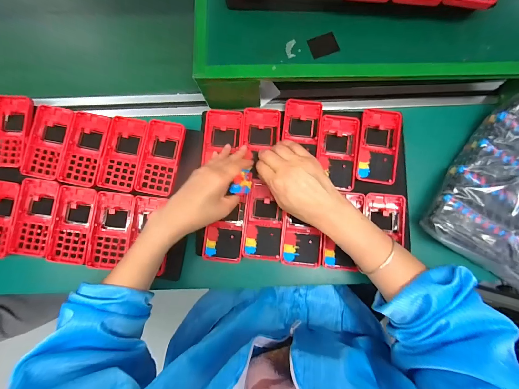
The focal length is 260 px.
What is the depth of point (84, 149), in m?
0.428
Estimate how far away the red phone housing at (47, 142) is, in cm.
43.8
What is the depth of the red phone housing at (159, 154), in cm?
42.5
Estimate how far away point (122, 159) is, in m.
0.427
